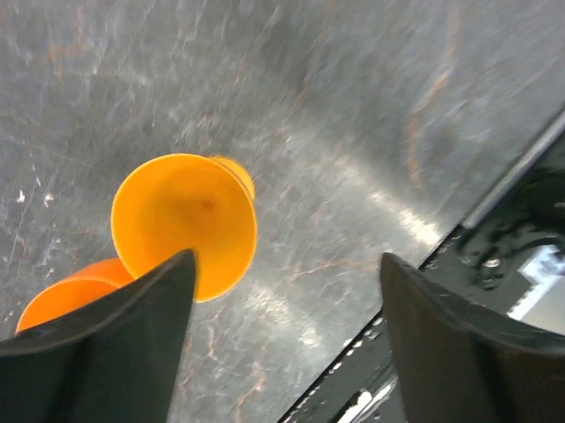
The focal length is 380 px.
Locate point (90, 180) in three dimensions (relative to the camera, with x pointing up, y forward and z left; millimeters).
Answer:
(30, 368, 183)

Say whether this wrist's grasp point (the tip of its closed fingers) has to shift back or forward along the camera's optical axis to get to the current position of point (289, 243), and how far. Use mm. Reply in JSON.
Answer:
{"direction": "forward", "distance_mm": 242}

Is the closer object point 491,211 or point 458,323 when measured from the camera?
point 458,323

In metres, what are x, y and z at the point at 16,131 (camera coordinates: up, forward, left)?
(0.074, 0.357, 0.245)

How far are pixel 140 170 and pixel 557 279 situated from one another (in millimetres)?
452

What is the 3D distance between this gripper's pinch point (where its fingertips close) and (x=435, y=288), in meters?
0.060

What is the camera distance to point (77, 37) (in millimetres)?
347

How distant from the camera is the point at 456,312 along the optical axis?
8.6 cm

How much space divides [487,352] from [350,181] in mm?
326

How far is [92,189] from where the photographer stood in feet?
1.214

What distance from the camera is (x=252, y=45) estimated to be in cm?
35.8

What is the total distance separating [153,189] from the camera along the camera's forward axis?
0.235 meters

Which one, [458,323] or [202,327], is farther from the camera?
[202,327]

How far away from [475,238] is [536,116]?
142 millimetres

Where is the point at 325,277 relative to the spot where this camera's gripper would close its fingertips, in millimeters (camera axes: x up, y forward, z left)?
(-50, 251, -42)

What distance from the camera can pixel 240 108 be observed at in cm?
36.7

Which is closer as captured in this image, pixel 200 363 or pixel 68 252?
pixel 68 252

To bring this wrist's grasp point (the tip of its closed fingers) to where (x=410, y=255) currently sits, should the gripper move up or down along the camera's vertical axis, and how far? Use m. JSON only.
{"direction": "down", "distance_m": 0.028}

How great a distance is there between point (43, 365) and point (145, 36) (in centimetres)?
35.7

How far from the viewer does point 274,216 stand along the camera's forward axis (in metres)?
0.386

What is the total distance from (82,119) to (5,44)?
0.088 m

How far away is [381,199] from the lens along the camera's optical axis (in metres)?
0.390

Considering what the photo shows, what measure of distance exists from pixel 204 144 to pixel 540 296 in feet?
1.328

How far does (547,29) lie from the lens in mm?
374

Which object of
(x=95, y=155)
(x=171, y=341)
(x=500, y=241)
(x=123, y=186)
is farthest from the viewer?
(x=500, y=241)

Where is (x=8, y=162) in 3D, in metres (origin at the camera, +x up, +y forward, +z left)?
(0.046, 0.361, 0.255)

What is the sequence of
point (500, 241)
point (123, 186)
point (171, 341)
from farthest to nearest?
point (500, 241) → point (123, 186) → point (171, 341)
